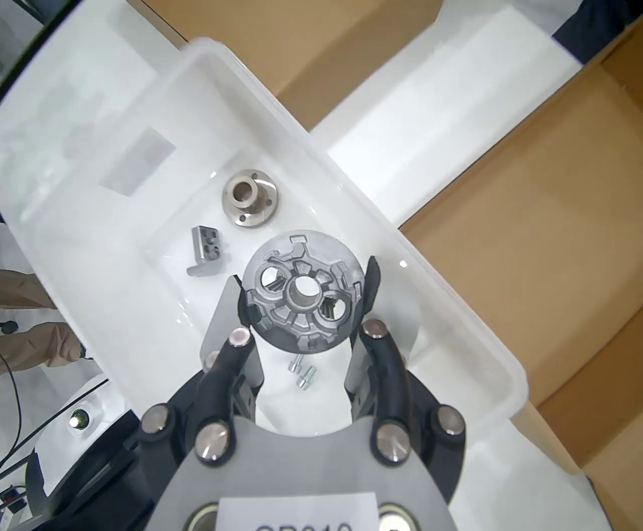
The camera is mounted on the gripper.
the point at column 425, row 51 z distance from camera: 22.8 cm
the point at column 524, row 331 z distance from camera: 21.4 cm
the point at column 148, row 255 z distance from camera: 25.5 cm
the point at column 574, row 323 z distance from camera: 20.5 cm
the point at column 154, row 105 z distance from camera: 15.7 cm
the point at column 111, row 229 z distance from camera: 20.4 cm
